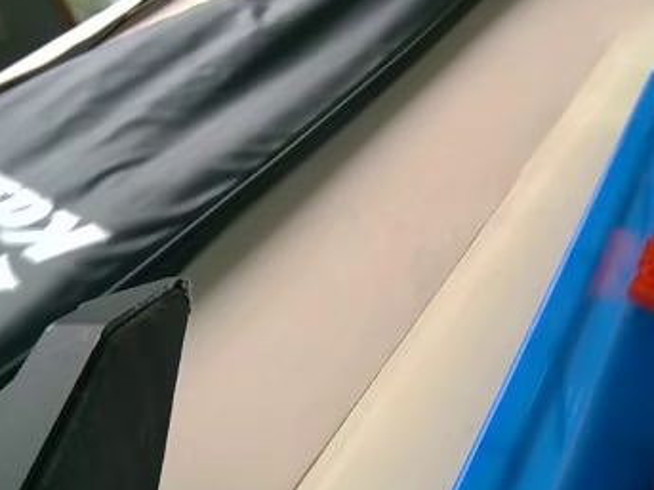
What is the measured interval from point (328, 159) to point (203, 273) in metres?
0.09

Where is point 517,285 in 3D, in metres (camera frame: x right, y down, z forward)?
(0.074, 0.016, 0.289)

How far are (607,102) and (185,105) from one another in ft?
0.69

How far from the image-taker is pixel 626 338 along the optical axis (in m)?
0.26

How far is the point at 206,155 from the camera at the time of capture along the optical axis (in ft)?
1.11

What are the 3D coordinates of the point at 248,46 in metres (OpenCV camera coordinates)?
(-0.041, -0.104, 0.402)

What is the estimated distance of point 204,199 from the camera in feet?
1.04

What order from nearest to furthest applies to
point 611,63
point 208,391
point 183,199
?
point 208,391
point 183,199
point 611,63

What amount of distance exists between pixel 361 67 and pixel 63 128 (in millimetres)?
148

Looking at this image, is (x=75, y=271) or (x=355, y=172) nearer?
(x=75, y=271)

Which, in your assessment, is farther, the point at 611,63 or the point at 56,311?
the point at 611,63

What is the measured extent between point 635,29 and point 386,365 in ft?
0.92

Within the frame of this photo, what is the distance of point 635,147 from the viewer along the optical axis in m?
0.25

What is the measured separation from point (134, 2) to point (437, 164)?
0.27 meters

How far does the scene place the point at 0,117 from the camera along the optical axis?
375 mm

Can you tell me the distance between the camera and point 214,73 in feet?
1.26

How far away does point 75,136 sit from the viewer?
13.93 inches

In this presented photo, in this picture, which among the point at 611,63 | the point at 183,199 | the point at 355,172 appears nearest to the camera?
the point at 183,199

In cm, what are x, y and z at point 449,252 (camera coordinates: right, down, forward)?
(5.0, 0.3, 30.7)

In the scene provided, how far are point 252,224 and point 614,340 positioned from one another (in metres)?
0.16

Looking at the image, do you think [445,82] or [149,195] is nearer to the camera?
[149,195]

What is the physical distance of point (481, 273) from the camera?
11.66 inches

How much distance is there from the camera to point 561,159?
1.132 ft
